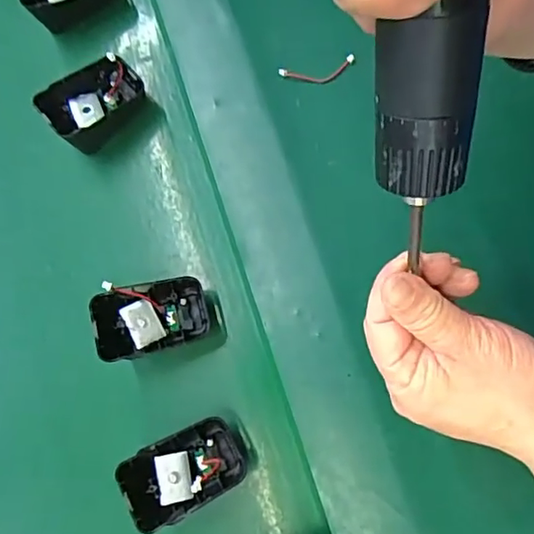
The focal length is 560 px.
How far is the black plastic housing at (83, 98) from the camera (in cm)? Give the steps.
Edges: (126, 63), (56, 133)
True span ≈ 7.2 cm
Span in the image = √((126 − 56)² + (133 − 63)²) = 99 px
Depth = focal length × true span ÷ span in the image = 560 × 7.2 ÷ 99 = 40.7 cm
